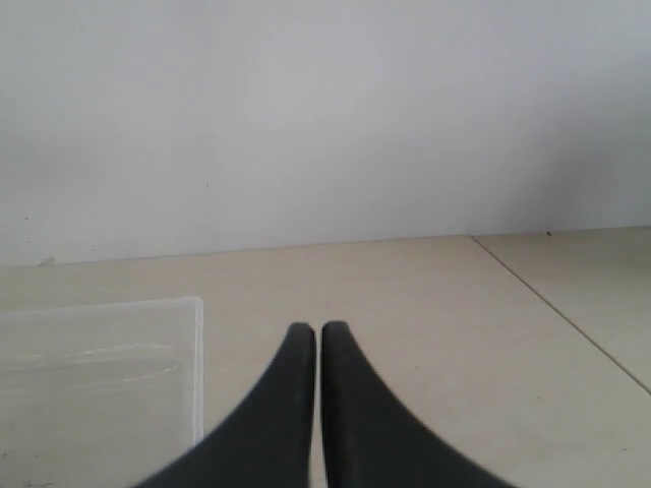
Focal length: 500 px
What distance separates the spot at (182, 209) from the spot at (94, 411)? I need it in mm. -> Roughly 303 mm.
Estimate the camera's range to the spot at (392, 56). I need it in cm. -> 61.8 cm, roughly.
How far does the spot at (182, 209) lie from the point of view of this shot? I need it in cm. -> Looks like 66.0 cm.
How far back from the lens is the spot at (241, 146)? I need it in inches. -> About 25.0 in from the camera.
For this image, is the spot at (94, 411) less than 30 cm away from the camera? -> Nope.
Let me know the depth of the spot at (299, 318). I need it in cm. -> I'd say 53.9 cm.
